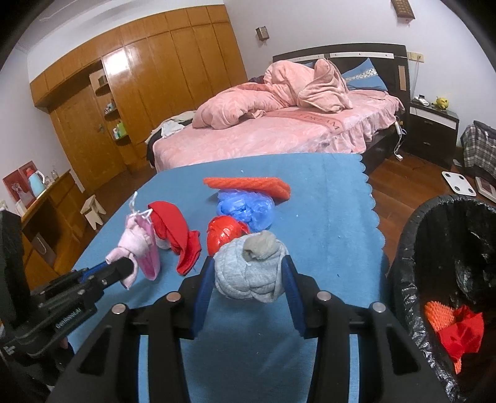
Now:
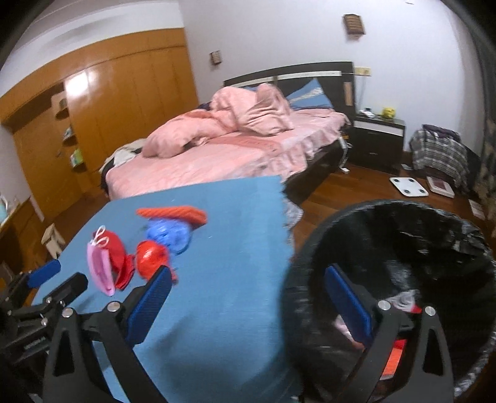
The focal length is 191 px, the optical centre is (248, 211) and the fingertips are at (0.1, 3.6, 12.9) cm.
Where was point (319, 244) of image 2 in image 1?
[416, 236]
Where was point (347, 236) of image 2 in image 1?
[433, 229]
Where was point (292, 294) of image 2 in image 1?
[405, 290]
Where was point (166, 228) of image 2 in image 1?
[245, 201]
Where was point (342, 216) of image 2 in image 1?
[430, 208]
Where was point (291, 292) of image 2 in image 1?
[404, 287]
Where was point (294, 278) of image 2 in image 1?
[404, 271]
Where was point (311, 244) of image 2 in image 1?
[409, 234]
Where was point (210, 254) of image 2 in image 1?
[300, 236]
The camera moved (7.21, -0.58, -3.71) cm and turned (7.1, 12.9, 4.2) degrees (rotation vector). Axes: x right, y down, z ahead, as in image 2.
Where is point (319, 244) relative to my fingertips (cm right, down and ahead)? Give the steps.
Match in image 1: (416, 236)
Lens distortion: too large to triangulate
Depth ~ 22.9 cm
Right of the camera ~ 9.1 cm
Down from the camera ~ 4.2 cm
From the fingertips = (right, down, depth) - fingertips = (9.1, 4.2, 22.9) - (0.1, 3.6, 12.9) = (9.0, 0.6, 10.0) cm
Is that point where the fingertips would close? no
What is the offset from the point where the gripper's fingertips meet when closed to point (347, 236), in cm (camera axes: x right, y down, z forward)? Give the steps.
Match in image 1: (433, 229)
Lens distortion: too large to triangulate
Depth ~ 26.1 cm
Right of the camera ~ 15.2 cm
Down from the camera ~ 3.7 cm
From the fingertips = (right, down, depth) - fingertips = (15.2, 3.7, 26.1) - (0.1, 3.6, 12.9) = (15.1, 0.1, 13.2) cm
Is that point where the fingertips would close? no
